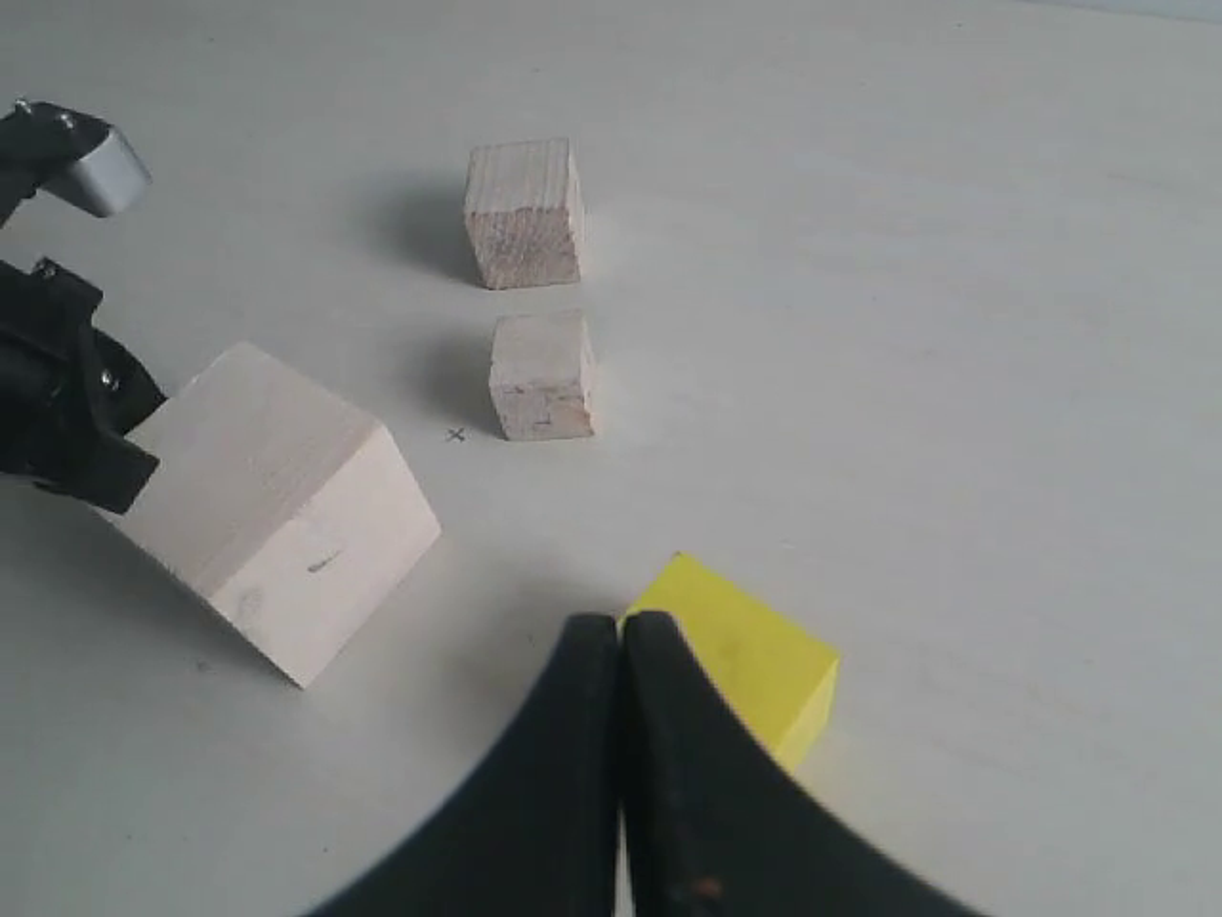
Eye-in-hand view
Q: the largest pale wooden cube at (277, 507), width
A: 10.9 cm
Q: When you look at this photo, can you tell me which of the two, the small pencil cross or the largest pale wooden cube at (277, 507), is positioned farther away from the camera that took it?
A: the small pencil cross
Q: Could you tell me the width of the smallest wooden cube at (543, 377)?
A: 4.3 cm
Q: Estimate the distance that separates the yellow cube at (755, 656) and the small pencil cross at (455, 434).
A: 19.2 cm
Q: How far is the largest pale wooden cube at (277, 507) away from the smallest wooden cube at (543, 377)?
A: 12.0 cm
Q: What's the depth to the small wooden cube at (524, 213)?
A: 42.9 cm
